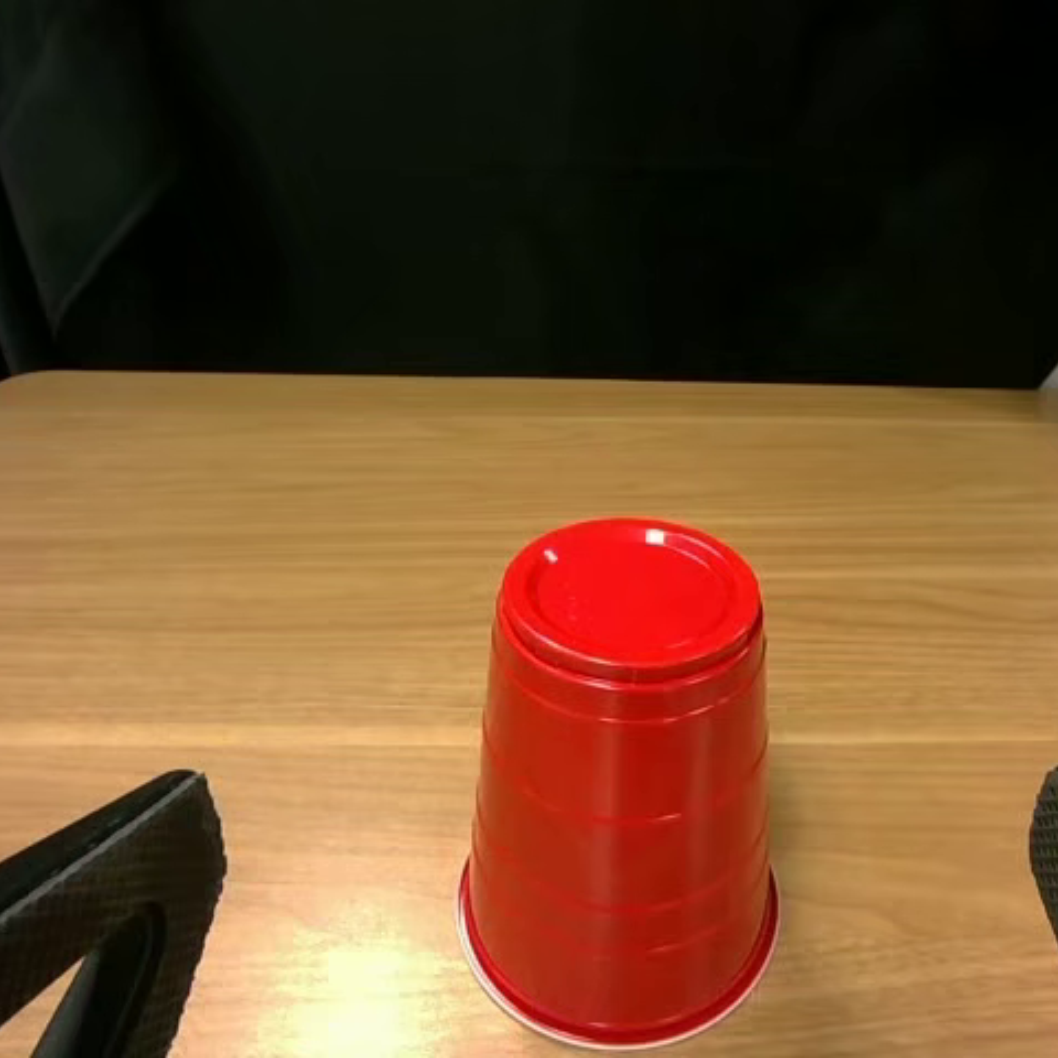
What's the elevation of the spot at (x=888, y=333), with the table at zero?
It's 2.8 cm up.
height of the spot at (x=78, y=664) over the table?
It's 0.0 cm up.
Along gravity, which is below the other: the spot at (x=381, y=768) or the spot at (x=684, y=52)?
It's the spot at (x=381, y=768).
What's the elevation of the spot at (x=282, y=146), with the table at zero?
It's 14.3 cm up.
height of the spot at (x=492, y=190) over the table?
Its height is 11.8 cm.
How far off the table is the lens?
The camera is at 23.1 cm.
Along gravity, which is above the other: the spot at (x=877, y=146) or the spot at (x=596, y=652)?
The spot at (x=877, y=146) is higher.
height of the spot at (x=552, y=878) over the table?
Its height is 5.3 cm.
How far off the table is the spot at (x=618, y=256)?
Its height is 7.7 cm.
